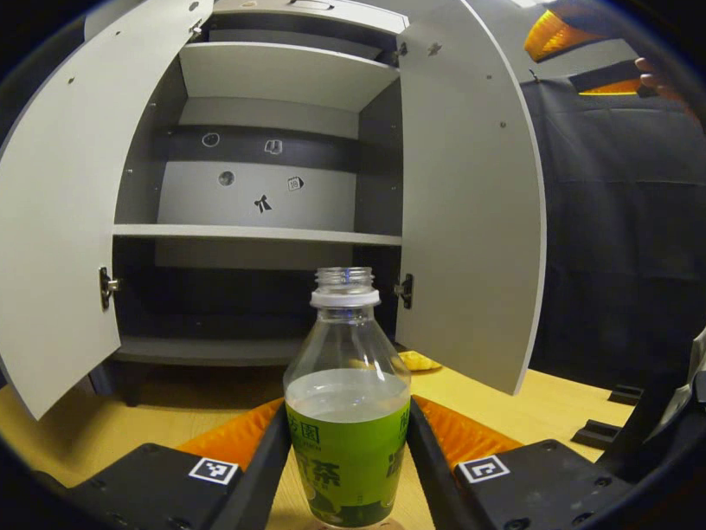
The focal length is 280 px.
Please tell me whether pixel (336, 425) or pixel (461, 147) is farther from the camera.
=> Pixel (461, 147).
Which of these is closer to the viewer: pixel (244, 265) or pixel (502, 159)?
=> Pixel (502, 159).
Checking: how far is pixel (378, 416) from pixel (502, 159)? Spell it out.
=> Thirty-two centimetres.
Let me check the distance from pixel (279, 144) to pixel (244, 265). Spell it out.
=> Thirty-seven centimetres.
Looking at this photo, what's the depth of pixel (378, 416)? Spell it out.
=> Ten centimetres.
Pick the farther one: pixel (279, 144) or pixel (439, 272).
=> Pixel (279, 144).
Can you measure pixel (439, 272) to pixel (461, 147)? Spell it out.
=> Twenty centimetres.
